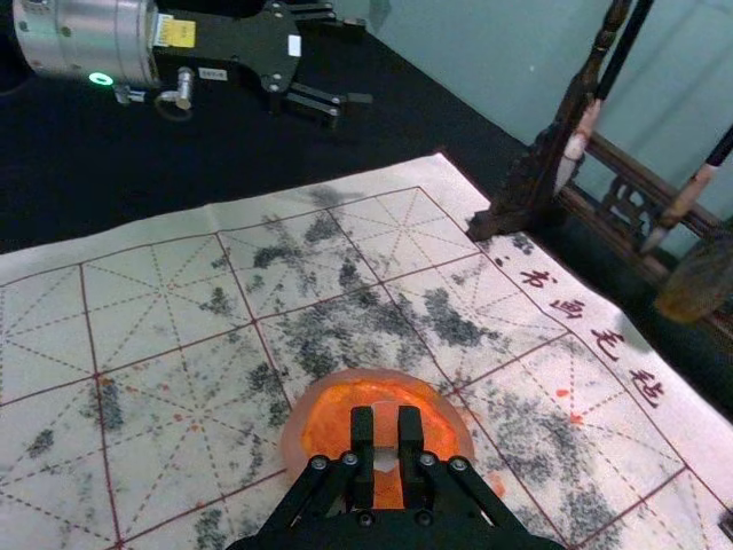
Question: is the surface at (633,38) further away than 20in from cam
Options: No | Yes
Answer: No

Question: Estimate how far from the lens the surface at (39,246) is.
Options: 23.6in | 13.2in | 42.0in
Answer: 13.2in

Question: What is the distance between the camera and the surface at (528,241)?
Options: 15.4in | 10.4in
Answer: 15.4in

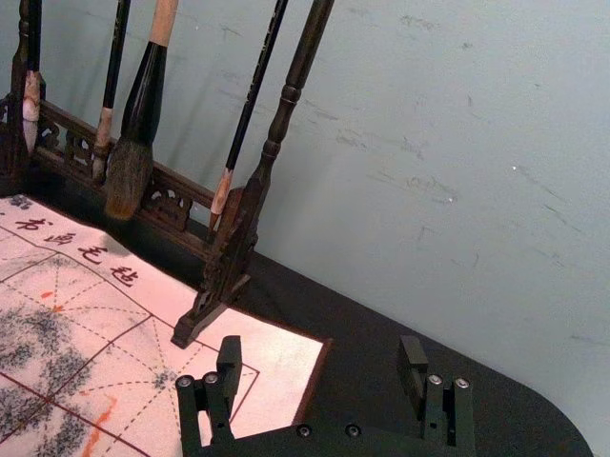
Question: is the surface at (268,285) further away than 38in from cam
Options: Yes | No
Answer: No

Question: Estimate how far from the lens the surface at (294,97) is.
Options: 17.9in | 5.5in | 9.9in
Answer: 9.9in

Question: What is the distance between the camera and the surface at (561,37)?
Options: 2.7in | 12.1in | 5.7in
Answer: 12.1in

